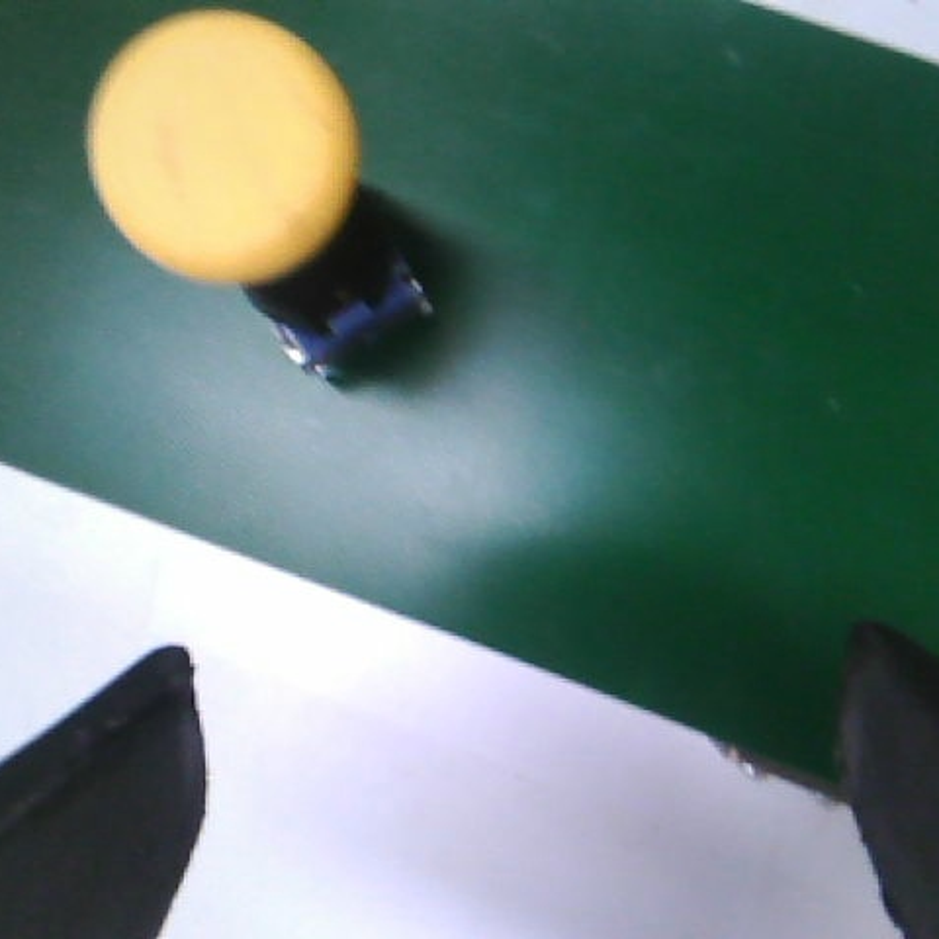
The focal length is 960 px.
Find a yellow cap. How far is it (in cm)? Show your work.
Position in the image: (225, 151)
Edges: (89, 146), (358, 146)
Size in the image = 358 - 89 = 269 px
Actual size ≈ 3.3 cm
Depth = focal length * actual size / size in the image = 960 * 3.3 / 269 = 11.8 cm
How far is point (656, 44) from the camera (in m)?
0.204
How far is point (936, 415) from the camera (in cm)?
19.5
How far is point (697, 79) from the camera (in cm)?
20.3
